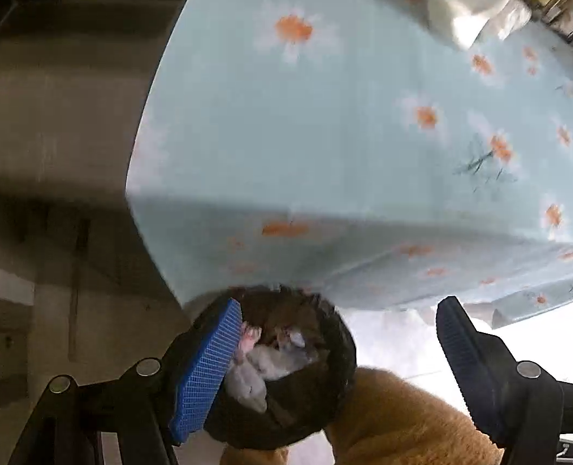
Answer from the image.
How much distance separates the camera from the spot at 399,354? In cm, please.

106.9 cm

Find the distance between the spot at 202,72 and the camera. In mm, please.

158 mm

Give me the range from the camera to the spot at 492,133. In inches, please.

8.3 in

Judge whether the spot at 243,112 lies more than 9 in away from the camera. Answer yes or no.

no

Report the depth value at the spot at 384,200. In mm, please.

166 mm

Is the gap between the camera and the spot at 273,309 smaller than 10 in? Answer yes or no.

no

